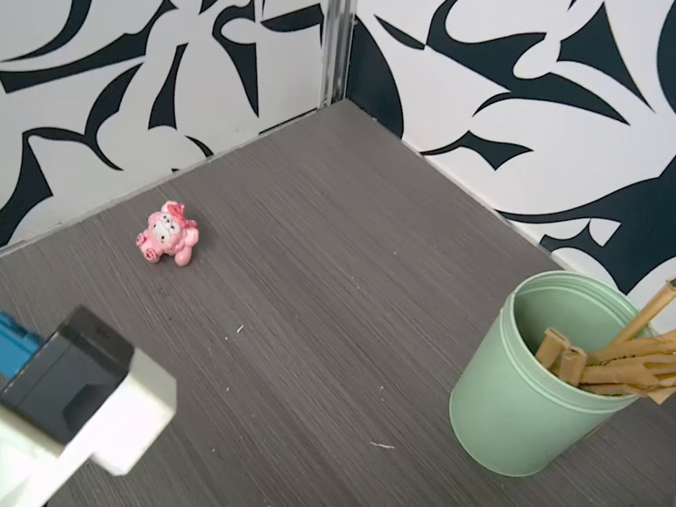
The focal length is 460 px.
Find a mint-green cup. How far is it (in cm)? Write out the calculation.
Pixel: (519, 416)
Edge pixels: (497, 473), (609, 286)
Apparent span = √((609 − 497)² + (473 − 286)²) = 218 px
Actual span ≈ 17.7 cm
Depth = focal length × actual span ÷ apparent span = 460 × 17.7 ÷ 218 = 37.3 cm
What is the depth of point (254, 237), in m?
0.576
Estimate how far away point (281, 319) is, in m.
0.511
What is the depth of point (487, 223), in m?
0.615
